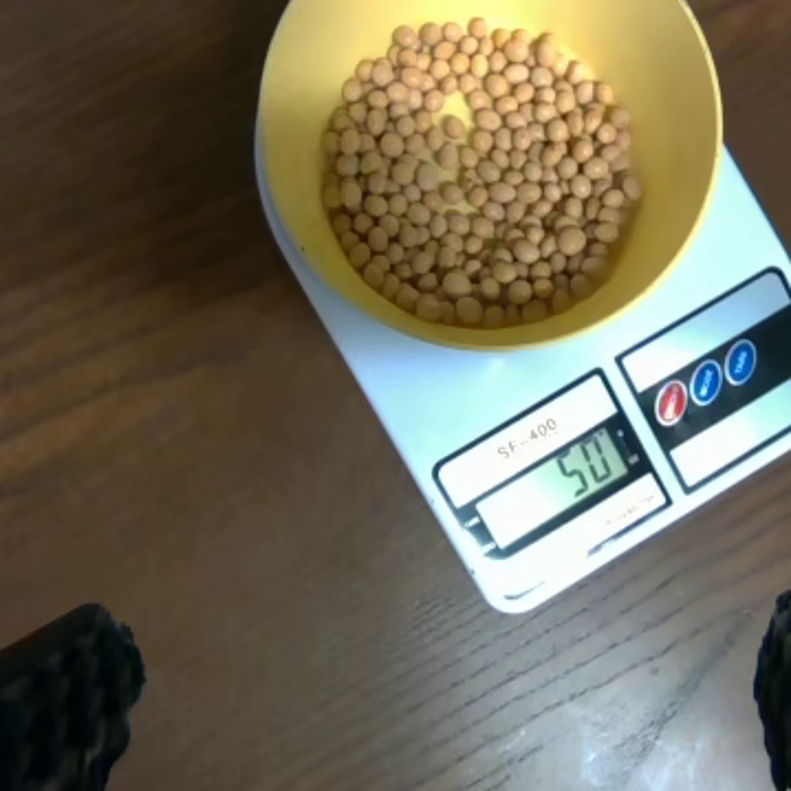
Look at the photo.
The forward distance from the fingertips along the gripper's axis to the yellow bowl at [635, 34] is 6.6 in.
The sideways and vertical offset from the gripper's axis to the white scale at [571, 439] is 1.6 in right and 1.9 in down.
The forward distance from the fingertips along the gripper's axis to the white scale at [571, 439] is 5.6 in.
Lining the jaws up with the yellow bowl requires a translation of 2.2 in right and 3.0 in up.
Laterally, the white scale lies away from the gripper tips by 1.6 in right.
